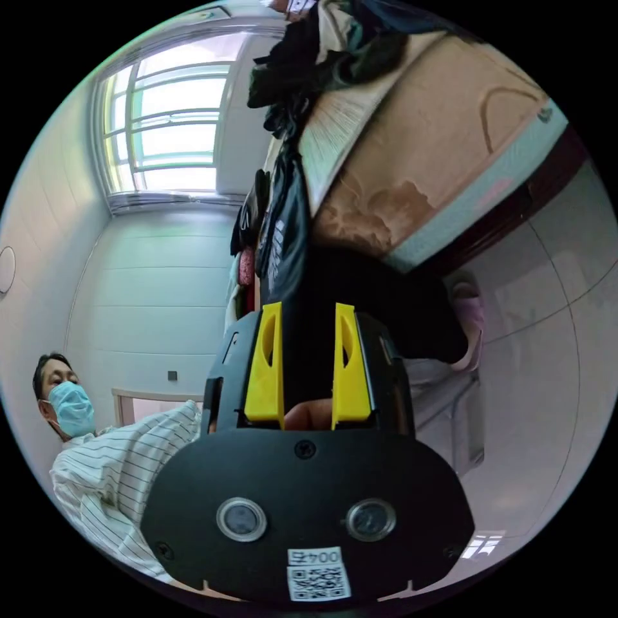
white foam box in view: no
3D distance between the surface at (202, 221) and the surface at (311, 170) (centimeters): 271.1
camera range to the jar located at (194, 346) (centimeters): not found
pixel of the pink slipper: (468, 317)
